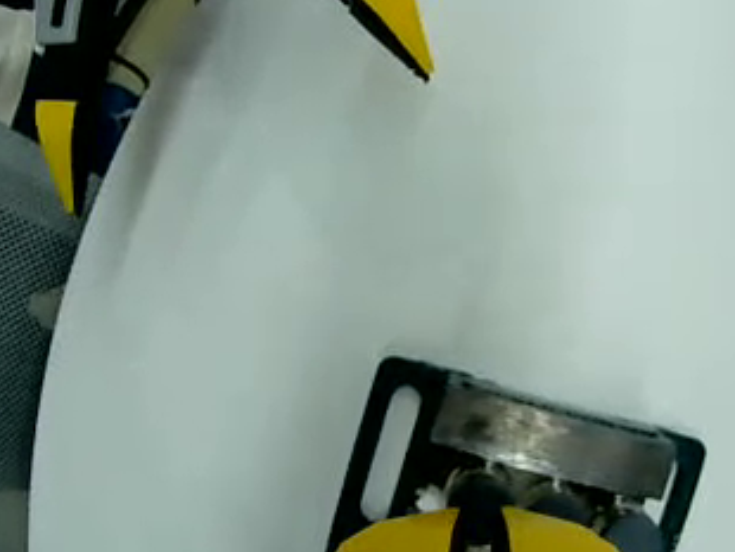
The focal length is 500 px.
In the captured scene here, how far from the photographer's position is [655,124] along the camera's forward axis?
0.194m

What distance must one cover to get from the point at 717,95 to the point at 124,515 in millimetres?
360

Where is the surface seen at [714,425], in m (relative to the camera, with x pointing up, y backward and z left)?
(-0.063, -0.164, -0.140)

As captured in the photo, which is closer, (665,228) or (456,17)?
(665,228)

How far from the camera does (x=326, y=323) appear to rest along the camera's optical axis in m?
0.208

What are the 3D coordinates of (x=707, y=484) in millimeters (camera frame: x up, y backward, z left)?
(-89, -160, -136)

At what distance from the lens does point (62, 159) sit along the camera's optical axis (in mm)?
171

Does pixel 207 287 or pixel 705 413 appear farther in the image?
pixel 207 287

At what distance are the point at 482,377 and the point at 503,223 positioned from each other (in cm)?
6.3

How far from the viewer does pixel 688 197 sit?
18.4 cm

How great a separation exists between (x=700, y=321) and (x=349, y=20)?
22.3 cm

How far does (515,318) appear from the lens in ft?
0.628

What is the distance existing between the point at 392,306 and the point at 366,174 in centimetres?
6.0

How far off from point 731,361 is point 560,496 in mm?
107

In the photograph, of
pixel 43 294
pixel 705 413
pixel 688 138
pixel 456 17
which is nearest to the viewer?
pixel 705 413

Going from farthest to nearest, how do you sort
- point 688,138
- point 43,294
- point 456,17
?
1. point 43,294
2. point 456,17
3. point 688,138

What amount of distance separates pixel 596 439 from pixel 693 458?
64 millimetres

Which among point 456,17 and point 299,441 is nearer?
point 299,441

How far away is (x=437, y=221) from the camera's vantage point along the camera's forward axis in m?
0.206

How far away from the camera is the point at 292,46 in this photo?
24.3 centimetres

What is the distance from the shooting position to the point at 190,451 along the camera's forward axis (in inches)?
8.30

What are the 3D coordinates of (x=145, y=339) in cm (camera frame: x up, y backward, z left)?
(-3.0, -22.7, 10.9)

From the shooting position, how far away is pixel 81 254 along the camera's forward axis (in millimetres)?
247
